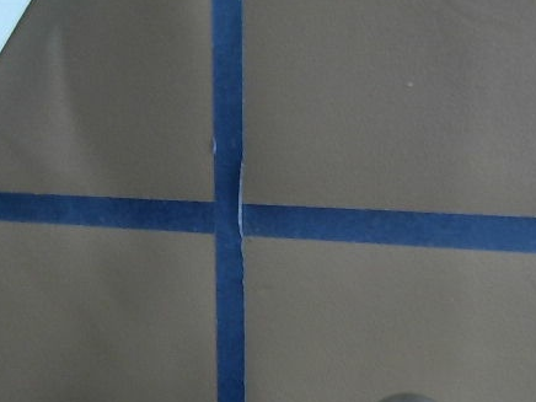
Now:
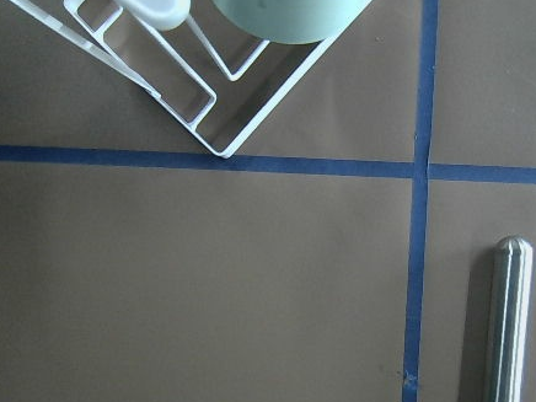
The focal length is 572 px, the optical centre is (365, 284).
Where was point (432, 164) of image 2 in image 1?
[248, 205]
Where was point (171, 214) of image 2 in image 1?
out of view
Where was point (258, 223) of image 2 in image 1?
out of view
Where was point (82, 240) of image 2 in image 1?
out of view
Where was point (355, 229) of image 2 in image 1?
[121, 327]
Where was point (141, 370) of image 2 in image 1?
out of view
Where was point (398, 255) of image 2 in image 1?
[197, 379]
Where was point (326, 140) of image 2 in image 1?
[59, 161]
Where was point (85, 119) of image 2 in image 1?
out of view
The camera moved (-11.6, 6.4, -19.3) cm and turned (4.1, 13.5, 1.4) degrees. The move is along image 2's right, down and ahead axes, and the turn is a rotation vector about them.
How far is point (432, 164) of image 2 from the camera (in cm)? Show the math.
Match in image 1: (248, 205)
Lens distortion: small
Without the rotation = (248, 205) rotated by (-4.1, -13.5, -1.4) degrees = (97, 247)
Parallax in x = 97 − 432 = -335 px
Pixels from centre = 97 − 365 = -268 px
Depth = (focal length × move right − pixels from centre × move ahead) / parallax = (572 × (-11.6) − (-268) × (-19.3)) / (-335) = (-6635.2 − 5172.4) / (-335) = -11807.6 / (-335) = 35.2 cm
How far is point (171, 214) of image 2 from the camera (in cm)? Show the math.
Match in image 1: out of view, so can't triangulate
Estimated depth ≈ 35.5 cm
